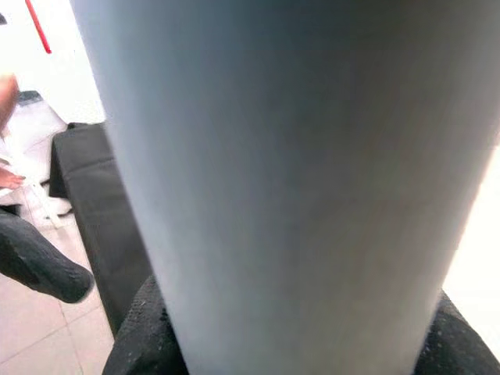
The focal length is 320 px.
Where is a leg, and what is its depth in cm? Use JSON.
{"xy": [273, 179], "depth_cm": 4.9}
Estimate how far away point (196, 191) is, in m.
0.053
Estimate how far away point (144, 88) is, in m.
0.049
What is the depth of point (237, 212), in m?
0.052
